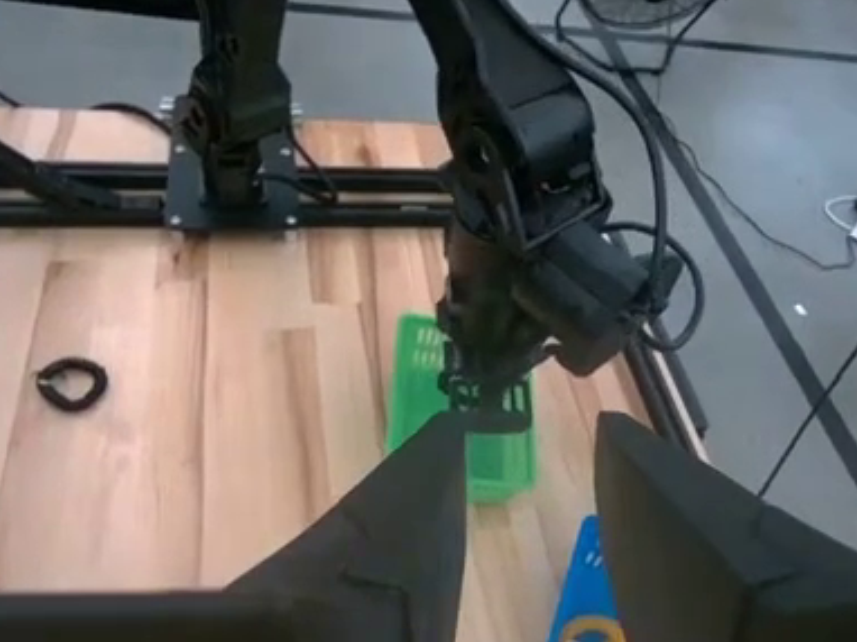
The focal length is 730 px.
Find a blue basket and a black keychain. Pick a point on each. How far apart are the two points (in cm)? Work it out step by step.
Blue basket: at (586, 618), depth ≈ 52.6 cm
Black keychain: at (72, 405), depth ≈ 56.4 cm
Offset across the image ≈ 42.2 cm
Depth offset = 56.4 − 52.6 = 3.8 cm
Straight-line distance = √(offset across the image² + depth offset²) = √(42.2² + 3.8²) = 42.4 cm
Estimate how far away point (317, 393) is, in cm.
61.9
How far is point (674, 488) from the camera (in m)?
0.08
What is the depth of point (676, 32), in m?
3.08
